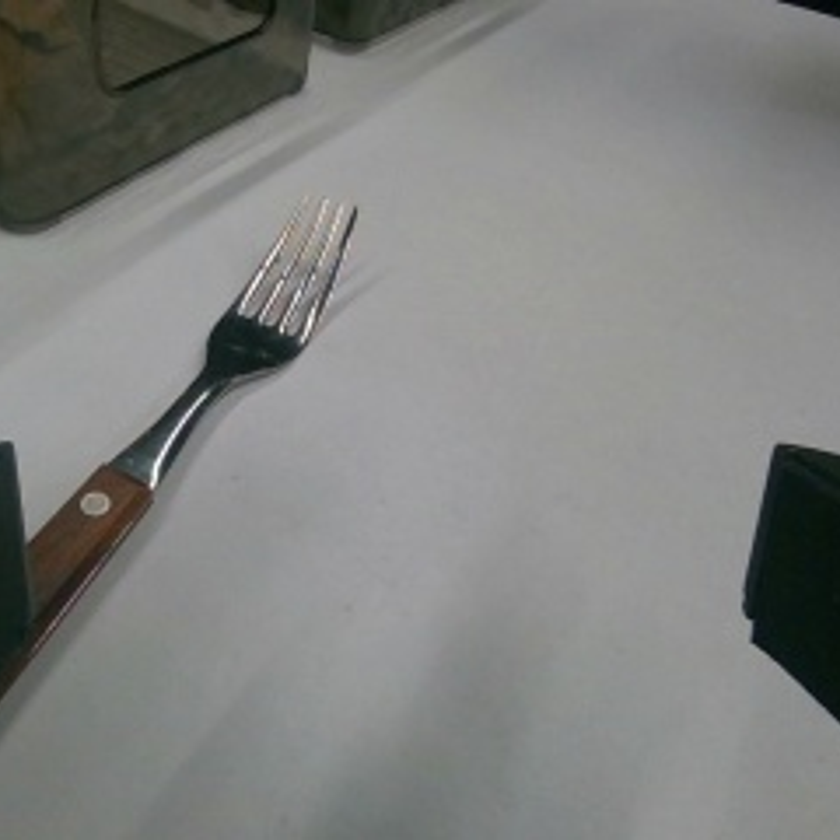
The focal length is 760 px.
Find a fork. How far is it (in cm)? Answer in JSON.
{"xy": [267, 323], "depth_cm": 20.7}
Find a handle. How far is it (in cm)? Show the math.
Pixel: (71, 551)
Opposite edges: (42, 528), (97, 571)
Span in the image = √((97 − 42)² + (571 − 528)²) = 70 px
True span ≈ 1.4 cm
Distance from the camera = focal length × true span / span in the image = 760 × 1.4 / 70 = 15.2 cm
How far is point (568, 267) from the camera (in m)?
0.25
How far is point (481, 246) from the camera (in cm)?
25.0
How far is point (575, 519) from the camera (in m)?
0.18
